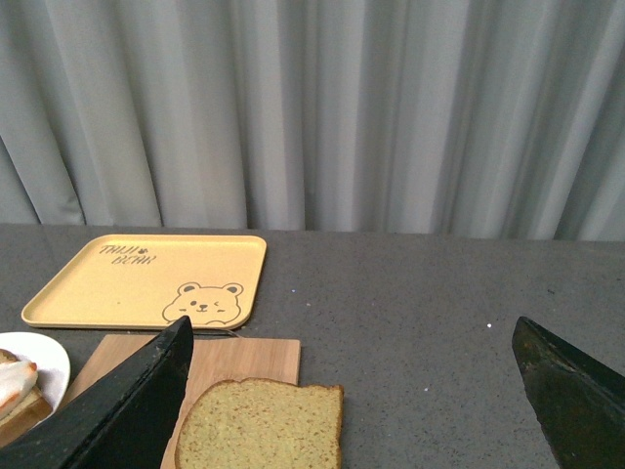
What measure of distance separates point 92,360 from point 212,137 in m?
0.374

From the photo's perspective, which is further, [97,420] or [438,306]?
[438,306]

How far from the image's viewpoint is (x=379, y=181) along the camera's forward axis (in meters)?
0.720

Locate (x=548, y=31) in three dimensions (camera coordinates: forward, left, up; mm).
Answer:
(545, -333, 294)

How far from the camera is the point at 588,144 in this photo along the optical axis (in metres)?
0.640

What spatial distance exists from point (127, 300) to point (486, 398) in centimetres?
47.8

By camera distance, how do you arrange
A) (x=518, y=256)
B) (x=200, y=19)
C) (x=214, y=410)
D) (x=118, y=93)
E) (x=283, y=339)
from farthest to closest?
(x=518, y=256)
(x=118, y=93)
(x=200, y=19)
(x=283, y=339)
(x=214, y=410)

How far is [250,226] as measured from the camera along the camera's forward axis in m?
0.763

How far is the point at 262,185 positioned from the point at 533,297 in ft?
1.557

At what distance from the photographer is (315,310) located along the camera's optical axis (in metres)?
0.537

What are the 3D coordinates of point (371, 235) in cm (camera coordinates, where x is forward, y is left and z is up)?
(72.3, -10.9, 0.6)

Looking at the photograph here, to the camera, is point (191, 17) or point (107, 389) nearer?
point (107, 389)

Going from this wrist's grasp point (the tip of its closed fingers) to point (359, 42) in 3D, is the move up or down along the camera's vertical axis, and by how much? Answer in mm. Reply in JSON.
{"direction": "up", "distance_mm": 314}

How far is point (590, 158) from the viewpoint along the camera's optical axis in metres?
0.656

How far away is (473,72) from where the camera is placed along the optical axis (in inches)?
24.12

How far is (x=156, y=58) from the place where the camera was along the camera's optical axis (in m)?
0.589

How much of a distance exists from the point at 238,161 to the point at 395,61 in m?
0.308

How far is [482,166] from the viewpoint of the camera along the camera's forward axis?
2.229 ft

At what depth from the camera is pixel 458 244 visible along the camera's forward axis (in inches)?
27.46

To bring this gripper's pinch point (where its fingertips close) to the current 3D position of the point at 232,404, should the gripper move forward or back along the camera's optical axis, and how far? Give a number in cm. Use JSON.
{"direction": "forward", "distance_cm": 27.4}

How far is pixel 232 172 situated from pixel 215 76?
15.9 centimetres

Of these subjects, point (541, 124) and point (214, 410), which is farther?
point (541, 124)

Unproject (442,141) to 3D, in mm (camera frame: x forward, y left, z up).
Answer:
(636, -213, 161)

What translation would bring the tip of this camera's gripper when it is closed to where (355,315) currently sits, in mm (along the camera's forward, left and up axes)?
(427, -50, -80)

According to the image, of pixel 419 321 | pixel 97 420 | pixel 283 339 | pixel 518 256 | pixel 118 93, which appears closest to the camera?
pixel 97 420

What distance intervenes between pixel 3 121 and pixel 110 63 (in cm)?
21.8

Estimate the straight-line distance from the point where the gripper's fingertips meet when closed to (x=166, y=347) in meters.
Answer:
0.043
